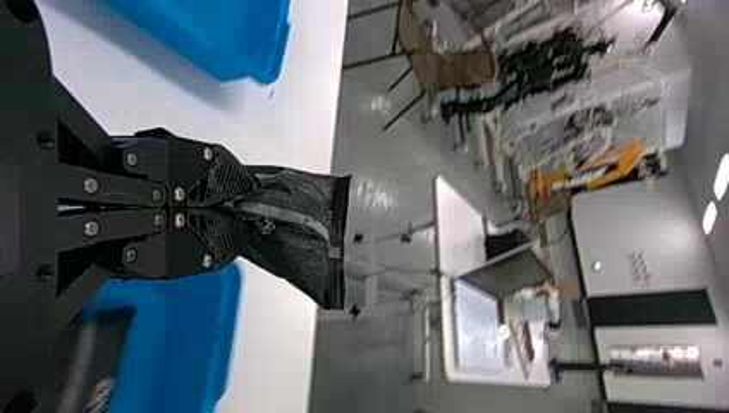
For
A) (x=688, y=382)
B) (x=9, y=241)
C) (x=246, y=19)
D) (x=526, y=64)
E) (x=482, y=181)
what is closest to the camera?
(x=9, y=241)

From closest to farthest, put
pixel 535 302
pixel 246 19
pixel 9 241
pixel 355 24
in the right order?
pixel 9 241 < pixel 246 19 < pixel 535 302 < pixel 355 24

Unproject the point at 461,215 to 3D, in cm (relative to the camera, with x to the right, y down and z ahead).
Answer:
(31.4, 3.8, 128.7)

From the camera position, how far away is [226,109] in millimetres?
475

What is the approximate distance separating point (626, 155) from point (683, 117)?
6.196 ft

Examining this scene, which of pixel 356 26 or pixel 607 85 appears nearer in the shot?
pixel 356 26

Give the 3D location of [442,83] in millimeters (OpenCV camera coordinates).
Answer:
(407, -683, 2097)

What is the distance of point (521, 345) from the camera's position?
147.6cm

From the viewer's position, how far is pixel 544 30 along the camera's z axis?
13.430 feet

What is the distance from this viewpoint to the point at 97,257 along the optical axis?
12.5cm

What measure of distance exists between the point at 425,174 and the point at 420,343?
4.072ft

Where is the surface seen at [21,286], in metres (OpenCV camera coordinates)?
(-0.078, 0.018, 0.083)

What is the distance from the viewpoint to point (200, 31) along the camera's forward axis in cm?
38.7

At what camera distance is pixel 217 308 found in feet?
1.098

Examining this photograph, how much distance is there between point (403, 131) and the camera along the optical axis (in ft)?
8.855

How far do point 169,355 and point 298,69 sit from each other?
0.458 meters

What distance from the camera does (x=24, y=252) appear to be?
8.3 cm

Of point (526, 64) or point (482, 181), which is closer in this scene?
point (526, 64)

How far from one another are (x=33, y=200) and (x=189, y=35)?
1.215 ft

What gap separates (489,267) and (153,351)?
2.994 ft

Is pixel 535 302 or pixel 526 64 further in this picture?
pixel 526 64

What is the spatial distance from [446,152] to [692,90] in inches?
197.77

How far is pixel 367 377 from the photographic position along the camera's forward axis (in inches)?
70.24
